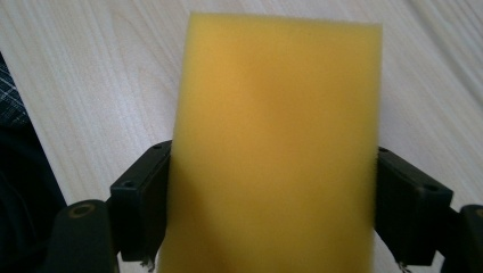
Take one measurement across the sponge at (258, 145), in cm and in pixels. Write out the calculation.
Real size ≈ 6.8 cm
Opposite edges: (173, 142), (376, 151)
Apparent size = √((376 − 173)² + (151 − 142)²) = 203 px
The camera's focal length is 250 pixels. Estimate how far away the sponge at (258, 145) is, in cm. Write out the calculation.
Distance from the camera = focal length × real size ÷ apparent size = 250 × 6.8 ÷ 203 = 8.4 cm
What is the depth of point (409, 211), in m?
0.067
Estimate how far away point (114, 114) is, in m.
0.138
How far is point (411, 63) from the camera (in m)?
0.133
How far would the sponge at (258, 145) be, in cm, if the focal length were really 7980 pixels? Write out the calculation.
Distance from the camera = focal length × real size ÷ apparent size = 7980 × 6.8 ÷ 203 = 267.3 cm
